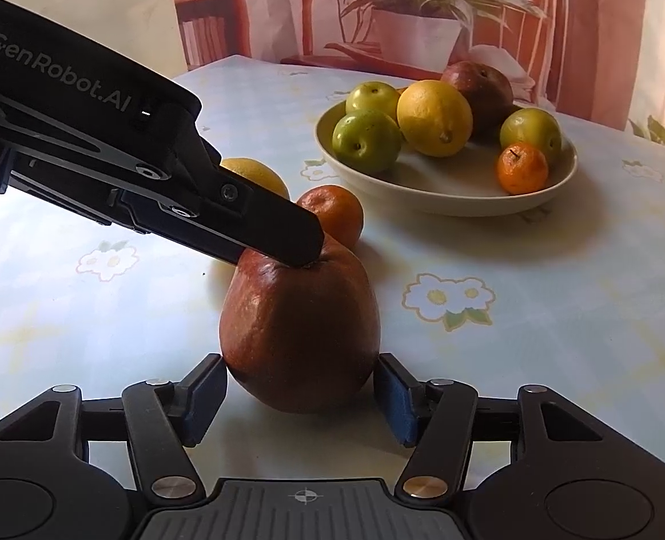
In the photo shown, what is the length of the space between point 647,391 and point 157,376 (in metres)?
0.228

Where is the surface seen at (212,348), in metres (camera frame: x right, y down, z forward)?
(-0.055, 0.037, 0.192)

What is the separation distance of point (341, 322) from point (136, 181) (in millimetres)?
68

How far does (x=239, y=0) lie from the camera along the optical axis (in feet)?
2.130

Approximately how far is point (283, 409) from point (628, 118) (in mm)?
601

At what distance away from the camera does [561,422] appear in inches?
2.99

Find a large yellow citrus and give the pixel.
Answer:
(258, 175)

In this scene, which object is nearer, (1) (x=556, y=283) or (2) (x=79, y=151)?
(2) (x=79, y=151)

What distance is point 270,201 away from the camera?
122mm

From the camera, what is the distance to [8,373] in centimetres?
17.6

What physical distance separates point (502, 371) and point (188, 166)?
0.493ft

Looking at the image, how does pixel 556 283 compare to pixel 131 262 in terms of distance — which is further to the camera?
pixel 131 262

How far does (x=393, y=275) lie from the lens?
0.732ft

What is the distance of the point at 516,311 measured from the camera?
0.653ft

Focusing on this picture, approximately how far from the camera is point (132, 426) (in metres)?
0.072

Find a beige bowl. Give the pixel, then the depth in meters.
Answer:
(434,203), 0.230 meters

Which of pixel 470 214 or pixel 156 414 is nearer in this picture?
pixel 156 414

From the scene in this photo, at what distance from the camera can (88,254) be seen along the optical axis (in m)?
0.250

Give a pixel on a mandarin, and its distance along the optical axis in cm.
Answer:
(334,210), 21.6 cm

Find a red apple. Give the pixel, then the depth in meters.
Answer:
[301,331], 0.119 meters

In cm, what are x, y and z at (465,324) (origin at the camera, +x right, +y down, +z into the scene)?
(6.3, 2.6, 19.5)
